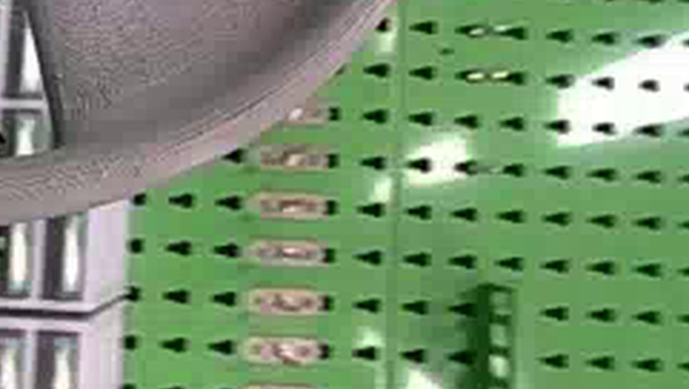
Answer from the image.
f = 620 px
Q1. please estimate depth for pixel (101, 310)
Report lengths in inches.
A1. It's 17.7 in away.

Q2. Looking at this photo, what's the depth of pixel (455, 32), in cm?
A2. 60.0 cm.

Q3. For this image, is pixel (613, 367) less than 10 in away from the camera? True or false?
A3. false

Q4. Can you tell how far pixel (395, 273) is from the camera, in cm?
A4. It's 57.5 cm away.

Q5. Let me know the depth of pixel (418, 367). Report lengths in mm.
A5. Roughly 573 mm.

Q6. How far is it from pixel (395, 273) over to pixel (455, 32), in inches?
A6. Somewhere around 9.1 in.

